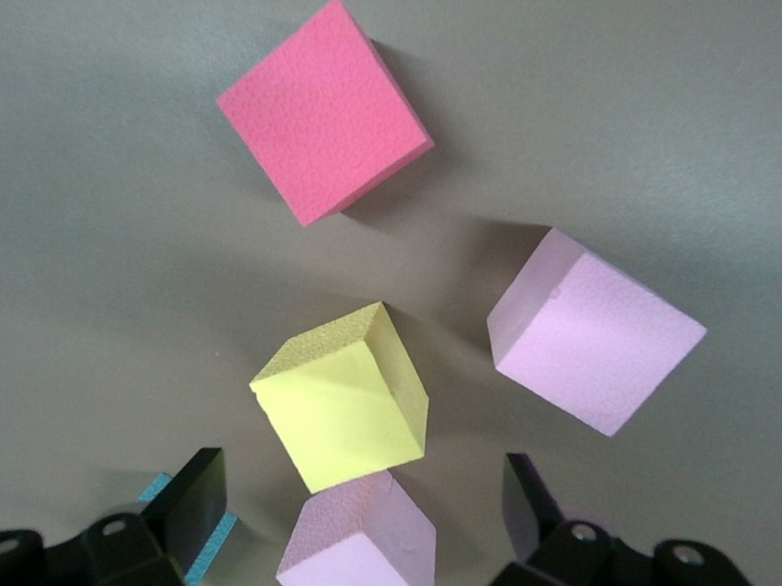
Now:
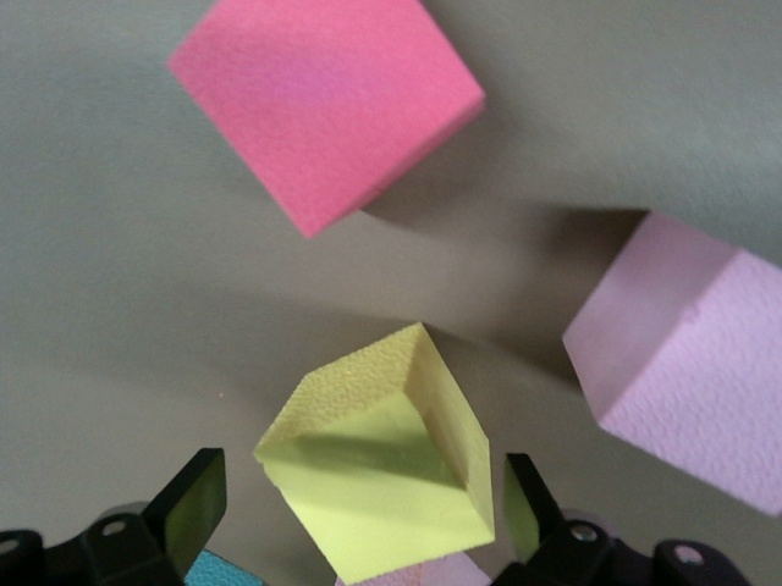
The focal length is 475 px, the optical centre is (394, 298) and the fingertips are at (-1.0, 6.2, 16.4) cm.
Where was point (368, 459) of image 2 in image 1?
[335, 391]
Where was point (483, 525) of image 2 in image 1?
[416, 445]
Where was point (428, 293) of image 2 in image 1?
[387, 279]
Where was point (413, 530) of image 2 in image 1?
[365, 447]
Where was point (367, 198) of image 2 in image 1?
[347, 203]
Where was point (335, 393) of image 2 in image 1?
[312, 347]
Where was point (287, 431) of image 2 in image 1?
[276, 370]
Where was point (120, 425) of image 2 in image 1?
[127, 376]
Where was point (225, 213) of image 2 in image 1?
[235, 207]
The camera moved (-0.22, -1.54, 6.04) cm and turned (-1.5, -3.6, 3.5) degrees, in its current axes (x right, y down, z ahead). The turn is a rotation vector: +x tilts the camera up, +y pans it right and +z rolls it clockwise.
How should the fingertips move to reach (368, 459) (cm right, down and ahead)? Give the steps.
Match in image 1: (335, 391)
Lens distortion: small
Without the rotation = (335, 391) rotated by (1.5, 3.6, -3.5) degrees = (371, 380)
Disparity in y = 380 − 459 = -79 px
Pixels from centre = 380 − 298 = 82 px
Depth = (focal length × move down − pixels from centre × move ahead) ÷ disparity = (475 × (-1.54) − 82 × 6.04) ÷ (-79) = (-731.5 − 495.28) ÷ (-79) = -1226.78 ÷ (-79) = 15.5 cm
Right of the camera = (x − centre x) × depth ÷ focal length = (368 − 394) × 15.5 ÷ 475 = -0.8 cm
Down from the camera = (y − centre y) × depth ÷ focal length = (459 − 298) × 15.5 ÷ 475 = 5.3 cm
From the fingertips = (right, down, depth) − fingertips = (-0.8, 5.3, 15.5) − (-1.0, 6.2, 16.4) = (0.2, -0.9, -0.9) cm
Would the fingertips close on that exact spot? yes
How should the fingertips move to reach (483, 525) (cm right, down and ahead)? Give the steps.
Match in image 1: (416, 445)
Lens distortion: small
Without the rotation = (416, 445) rotated by (1.5, 3.6, -3.5) degrees = (454, 430)
Disparity in y = 430 − 525 = -95 px
Pixels from centre = 430 − 298 = 132 px
Depth = (focal length × move down − pixels from centre × move ahead) ÷ disparity = (475 × (-1.54) − 132 × 6.04) ÷ (-95) = (-731.5 − 797.28) ÷ (-95) = -1528.78 ÷ (-95) = 16.1 cm
Right of the camera = (x − centre x) × depth ÷ focal length = (483 − 394) × 16.1 ÷ 475 = 3.0 cm
Down from the camera = (y − centre y) × depth ÷ focal length = (525 − 298) × 16.1 ÷ 475 = 7.7 cm
From the fingertips = (right, down, depth) − fingertips = (3.0, 7.7, 16.1) − (-1.0, 6.2, 16.4) = (4.0, 1.5, -0.3) cm
Would the fingertips close on that exact spot? maybe
